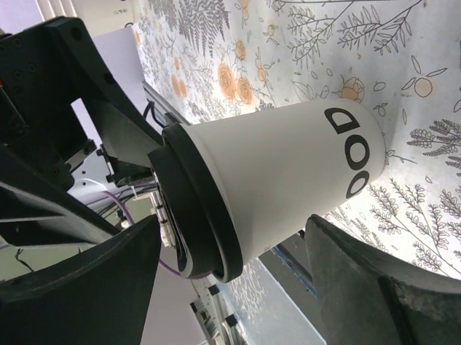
How far would the fingers have to move in a straight line to touch the black lid at [200, 220], in centimeters? Number only.
=> 2.0
